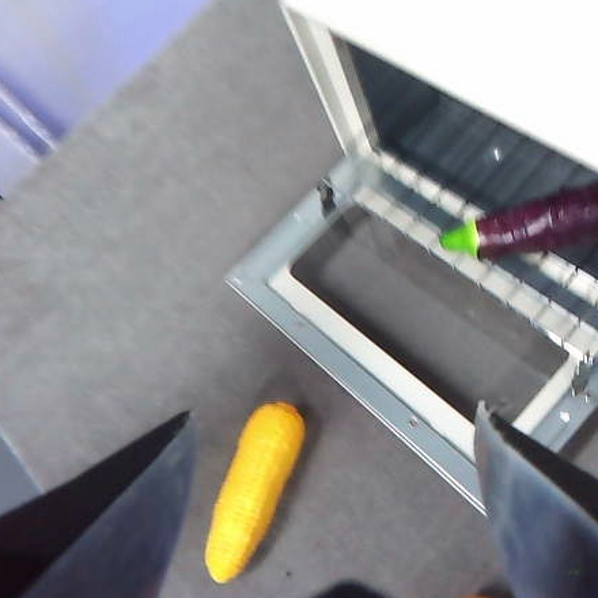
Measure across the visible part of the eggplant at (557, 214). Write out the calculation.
True span ~ 3.6 cm
Edges: (554, 193), (564, 248)
Apparent span = sqrt((564 - 554)**2 + (248 - 193)**2) = 56 px
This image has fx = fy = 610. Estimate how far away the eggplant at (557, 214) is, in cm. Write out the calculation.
Depth = focal length * true span / apparent span = 610 * 3.6 / 56 = 39.2 cm
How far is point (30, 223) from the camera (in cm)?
66.5
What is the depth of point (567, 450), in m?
0.440
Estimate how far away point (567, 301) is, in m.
0.439
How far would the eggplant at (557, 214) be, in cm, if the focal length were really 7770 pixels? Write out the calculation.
Depth = focal length * true span / apparent span = 7770 * 3.6 / 56 = 499.5 cm
